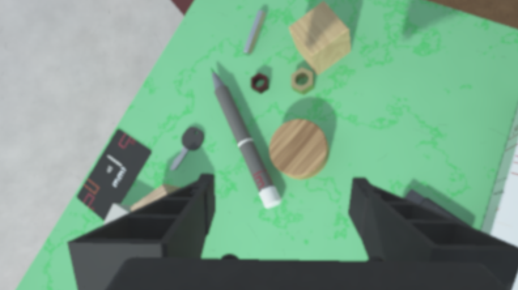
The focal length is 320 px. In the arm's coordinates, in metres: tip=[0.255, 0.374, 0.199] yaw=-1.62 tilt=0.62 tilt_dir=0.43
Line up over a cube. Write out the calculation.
Cube: at (321, 37)
Going straight down, the gripper lands at: (319, 209)
Offset right in the image ≈ 0.007 m
Offset up in the image ≈ 0.135 m
Image right, in the arm's axes = (cos(yaw), sin(yaw)) = (cos(-1.62), sin(-1.62)) = (-0.049, -0.999)
Image up, in the arm's axes = (-sin(yaw), cos(yaw)) = (0.999, -0.049)
Move = offset right * image right + offset up * image up = 0.007 * (-0.049, -0.999) + 0.135 * (0.999, -0.049) = (0.135, -0.014) m
New position = tip + move = (0.255, 0.374) + (0.135, -0.014) = (0.390, 0.360) m
Length of the move = sqrt(0.135^2 + (-0.014)^2) = 0.136 m
Already lined up (within 0.02 m)? 0.136 >= 0.02, so no
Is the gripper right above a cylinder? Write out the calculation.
Cylinder: at (300, 149)
Going straight down, the gripper lands at: (319, 209)
Offset right in the image ≈ -0.012 m
Offset up in the image ≈ 0.046 m
Image right, in the arm's axes = (cos(yaw), sin(yaw)) = (cos(-1.62), sin(-1.62)) = (-0.049, -0.999)
Image up, in the arm's axes = (-sin(yaw), cos(yaw)) = (0.999, -0.049)
Move = offset right * image right + offset up * image up = -0.012 * (-0.049, -0.999) + 0.046 * (0.999, -0.049) = (0.047, 0.010) m
New position = tip + move = (0.255, 0.374) + (0.047, 0.010) = (0.302, 0.384) m
Length of the move = sqrt(0.047^2 + 0.010^2) = 0.048 m
Lined up (within 0.02 m)? 0.048 >= 0.02, so no
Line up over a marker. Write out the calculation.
Marker: at (245, 144)
Going straight down, the gripper lands at: (319, 209)
Offset right in the image ≈ -0.062 m
Offset up in the image ≈ 0.055 m
Image right, in the arm's axes = (cos(yaw), sin(yaw)) = (cos(-1.62), sin(-1.62)) = (-0.049, -0.999)
Image up, in the arm's axes = (-sin(yaw), cos(yaw)) = (0.999, -0.049)
Move = offset right * image right + offset up * image up = -0.062 * (-0.049, -0.999) + 0.055 * (0.999, -0.049) = (0.058, 0.059) m
New position = tip + move = (0.255, 0.374) + (0.058, 0.059) = (0.313, 0.433) m
Length of the move = sqrt(0.058^2 + 0.059^2) = 0.083 m
Already lined up (within 0.02 m)? 0.083 >= 0.02, so no
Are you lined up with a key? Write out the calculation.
Key: at (189, 144)
Going straight down, the gripper lands at: (319, 209)
Offset right in the image ≈ -0.124 m
Offset up in the image ≈ 0.061 m
Image right, in the arm's axes = (cos(yaw), sin(yaw)) = (cos(-1.62), sin(-1.62)) = (-0.049, -0.999)
Image up, in the arm's axes = (-sin(yaw), cos(yaw)) = (0.999, -0.049)
Move = offset right * image right + offset up * image up = -0.124 * (-0.049, -0.999) + 0.061 * (0.999, -0.049) = (0.067, 0.121) m
New position = tip + move = (0.255, 0.374) + (0.067, 0.121) = (0.322, 0.495) m
Length of the move = sqrt(0.067^2 + 0.121^2) = 0.138 m
Lined up (within 0.02 m)? 0.138 >= 0.02, so no
